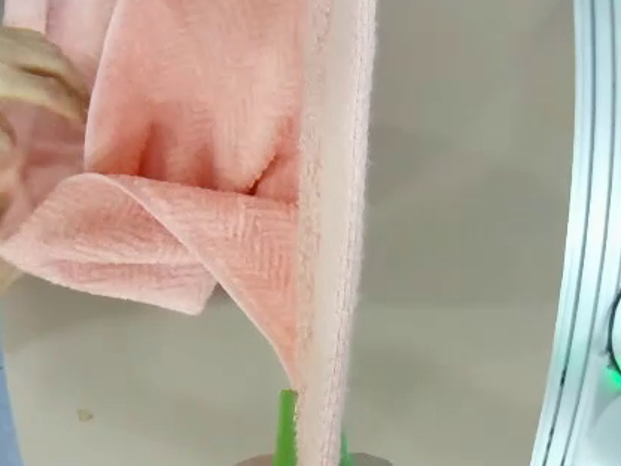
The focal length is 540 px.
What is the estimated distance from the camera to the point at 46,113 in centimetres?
46.0

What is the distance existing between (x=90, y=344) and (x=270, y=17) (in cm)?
36.9

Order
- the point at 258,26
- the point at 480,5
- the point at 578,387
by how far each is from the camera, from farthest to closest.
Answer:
the point at 578,387
the point at 480,5
the point at 258,26

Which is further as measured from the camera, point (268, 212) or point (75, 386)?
point (75, 386)

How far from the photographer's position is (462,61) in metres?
0.472

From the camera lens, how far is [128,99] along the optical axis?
41.8cm

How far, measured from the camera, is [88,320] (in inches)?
20.62

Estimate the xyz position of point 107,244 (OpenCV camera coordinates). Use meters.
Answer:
(-0.164, 0.008, 0.418)

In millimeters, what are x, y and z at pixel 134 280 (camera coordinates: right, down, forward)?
(-151, 39, 448)

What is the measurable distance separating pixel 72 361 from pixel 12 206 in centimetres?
19.5

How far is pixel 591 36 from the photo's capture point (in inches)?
23.19

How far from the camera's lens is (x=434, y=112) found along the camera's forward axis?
1.575 feet

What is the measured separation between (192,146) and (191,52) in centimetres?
7.9

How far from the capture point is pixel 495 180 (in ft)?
1.593

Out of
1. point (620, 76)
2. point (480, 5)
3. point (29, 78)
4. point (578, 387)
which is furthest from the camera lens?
point (578, 387)

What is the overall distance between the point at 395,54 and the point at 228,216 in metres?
0.215

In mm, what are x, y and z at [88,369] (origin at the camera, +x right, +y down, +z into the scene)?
(-238, 143, 532)

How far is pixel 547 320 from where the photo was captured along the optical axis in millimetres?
501

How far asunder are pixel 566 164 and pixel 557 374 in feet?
1.043

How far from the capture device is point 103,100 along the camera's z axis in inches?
16.04

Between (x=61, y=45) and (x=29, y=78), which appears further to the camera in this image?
(x=61, y=45)

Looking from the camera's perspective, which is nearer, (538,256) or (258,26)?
(258,26)

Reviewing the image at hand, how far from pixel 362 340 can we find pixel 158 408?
22.7cm
